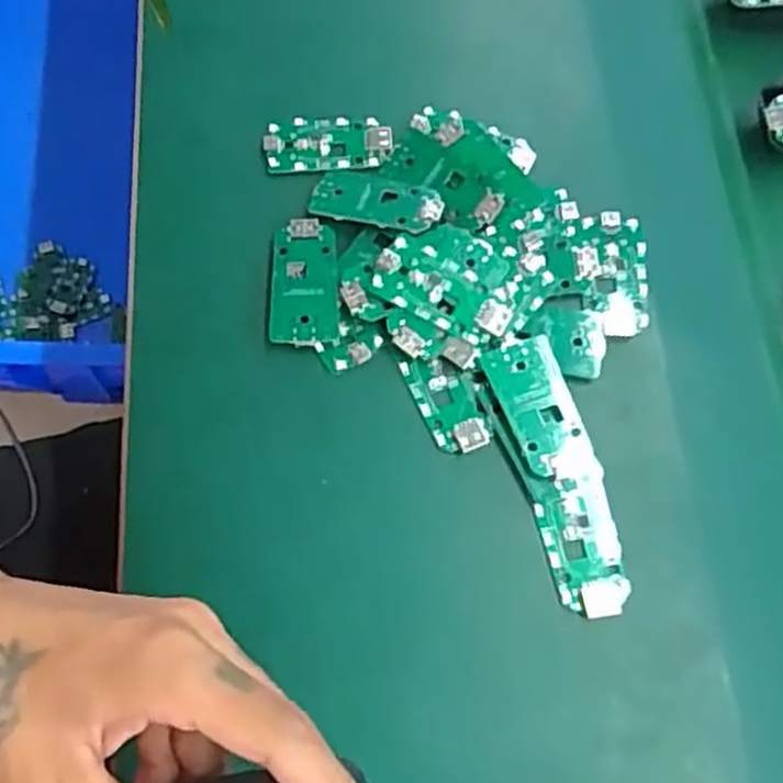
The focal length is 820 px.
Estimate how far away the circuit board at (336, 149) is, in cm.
42.0
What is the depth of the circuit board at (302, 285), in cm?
39.5
